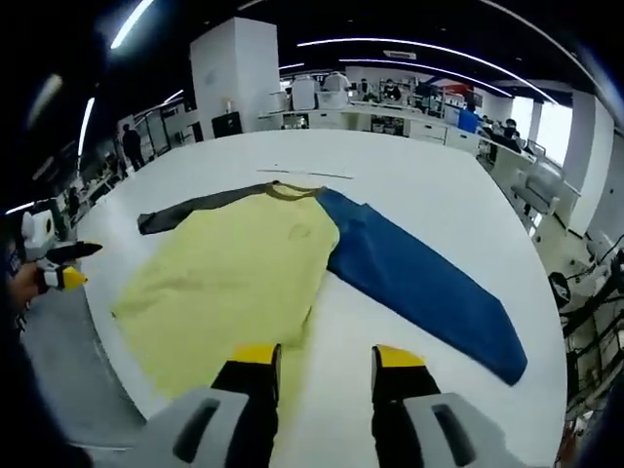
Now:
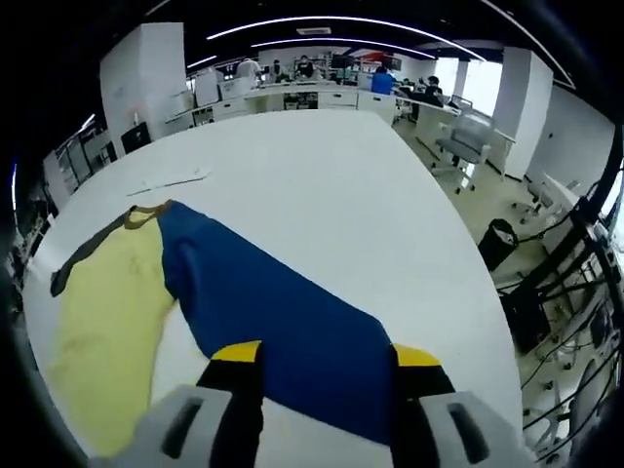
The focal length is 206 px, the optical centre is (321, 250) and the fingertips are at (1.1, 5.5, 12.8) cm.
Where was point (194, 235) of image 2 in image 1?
[365, 222]
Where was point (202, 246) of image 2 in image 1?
[374, 232]
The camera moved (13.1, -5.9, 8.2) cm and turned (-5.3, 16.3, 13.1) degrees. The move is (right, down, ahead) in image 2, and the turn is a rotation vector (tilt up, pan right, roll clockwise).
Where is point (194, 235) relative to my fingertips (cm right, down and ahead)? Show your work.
Match in image 1: (365, 222)
Lens distortion: too large to triangulate
Estimated depth: about 23.3 cm
Right of the camera: about -16.6 cm
Down from the camera: about -2.0 cm
Offset = (right, down, depth) - fingertips = (-16.6, -2.0, 23.3) - (1.1, 5.5, 12.8) = (-17.7, -7.5, 10.5) cm
Would the fingertips close on that exact spot? no
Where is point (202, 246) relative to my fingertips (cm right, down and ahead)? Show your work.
Match in image 1: (374, 232)
Lens distortion: too large to triangulate
Estimated depth: about 22.1 cm
Right of the camera: about -14.5 cm
Down from the camera: about -0.6 cm
Offset = (right, down, depth) - fingertips = (-14.5, -0.6, 22.1) - (1.1, 5.5, 12.8) = (-15.6, -6.1, 9.3) cm
Would the fingertips close on that exact spot? no
